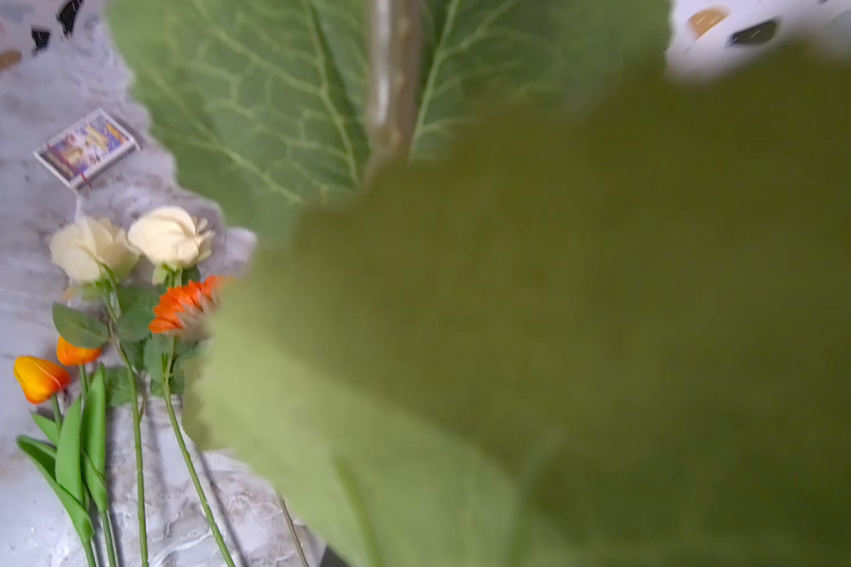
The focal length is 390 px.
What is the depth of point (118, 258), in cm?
39.9
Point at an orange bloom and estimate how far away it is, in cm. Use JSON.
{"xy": [43, 377], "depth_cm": 35.4}
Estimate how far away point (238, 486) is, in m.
0.376
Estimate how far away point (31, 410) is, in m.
0.371
